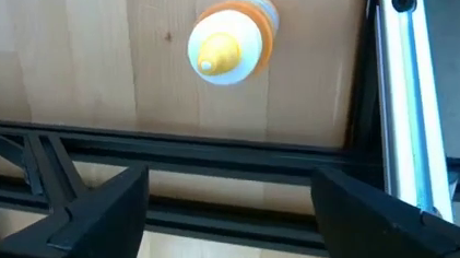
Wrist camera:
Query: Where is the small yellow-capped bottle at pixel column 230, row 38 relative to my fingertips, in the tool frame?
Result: 0.2 cm right, 3.9 cm up and 3.4 cm forward.
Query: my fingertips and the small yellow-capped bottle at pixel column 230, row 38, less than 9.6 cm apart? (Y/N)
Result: Y.
